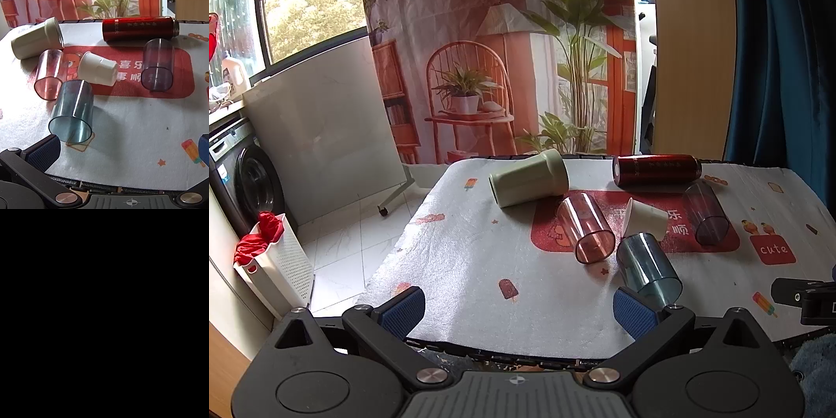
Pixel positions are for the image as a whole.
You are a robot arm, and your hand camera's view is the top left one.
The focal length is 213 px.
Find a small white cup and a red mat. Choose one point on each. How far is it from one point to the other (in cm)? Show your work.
Small white cup: pixel (98, 72), depth ≈ 40.5 cm
Red mat: pixel (184, 86), depth ≈ 42.0 cm
Difference in the image plane ≈ 17.3 cm
Depth difference = 42.0 − 40.5 = 1.5 cm
Total distance = √(difference in the image plane² + depth difference²) = √(17.3² + 1.5²) = 17.4 cm
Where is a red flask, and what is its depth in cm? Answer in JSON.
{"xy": [139, 27], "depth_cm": 52.2}
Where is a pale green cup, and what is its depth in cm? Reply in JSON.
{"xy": [35, 40], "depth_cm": 49.8}
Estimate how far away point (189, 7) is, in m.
0.88
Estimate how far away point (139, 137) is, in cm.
34.0
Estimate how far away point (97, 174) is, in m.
0.30
